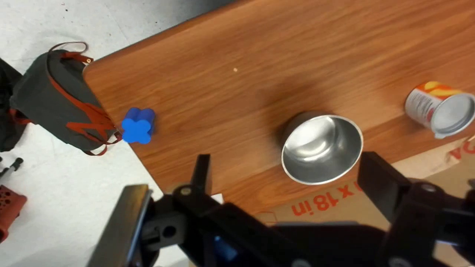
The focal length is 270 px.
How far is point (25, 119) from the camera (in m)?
1.034
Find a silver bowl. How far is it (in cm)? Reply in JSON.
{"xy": [322, 148], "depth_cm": 44.5}
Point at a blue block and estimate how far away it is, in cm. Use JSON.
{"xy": [137, 122], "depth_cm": 34.6}
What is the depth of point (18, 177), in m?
1.178
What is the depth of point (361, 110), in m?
0.421
